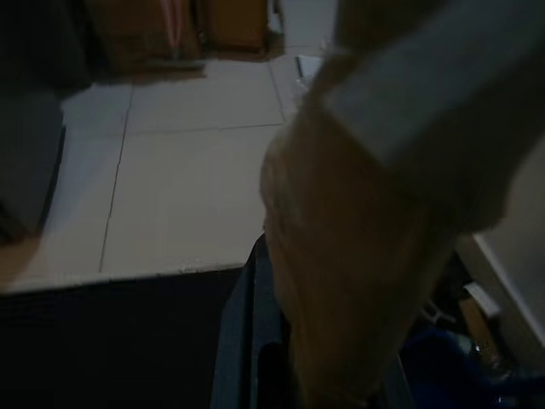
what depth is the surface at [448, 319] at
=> 72.9 centimeters
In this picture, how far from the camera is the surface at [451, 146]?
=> 4.7 centimeters
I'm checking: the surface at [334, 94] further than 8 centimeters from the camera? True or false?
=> false
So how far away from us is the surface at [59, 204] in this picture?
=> 89.5 centimeters
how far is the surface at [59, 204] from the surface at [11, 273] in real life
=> 19.9 centimeters
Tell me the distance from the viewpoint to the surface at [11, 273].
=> 78.1 centimeters
